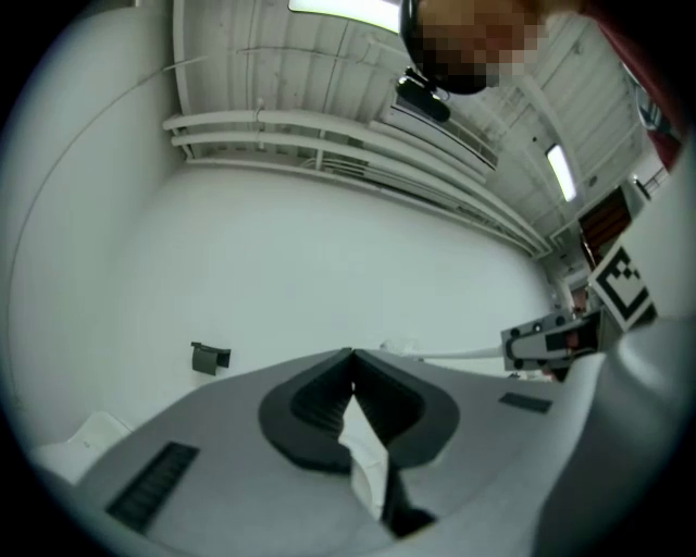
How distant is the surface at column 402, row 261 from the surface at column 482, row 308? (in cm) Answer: 94.5 cm
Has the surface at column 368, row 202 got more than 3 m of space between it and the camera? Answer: No
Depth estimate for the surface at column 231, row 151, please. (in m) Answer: 1.290 m
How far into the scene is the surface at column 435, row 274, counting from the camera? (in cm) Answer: 129.2 cm
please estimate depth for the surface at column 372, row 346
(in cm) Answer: 88.5 cm
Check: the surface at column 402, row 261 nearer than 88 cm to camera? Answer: No
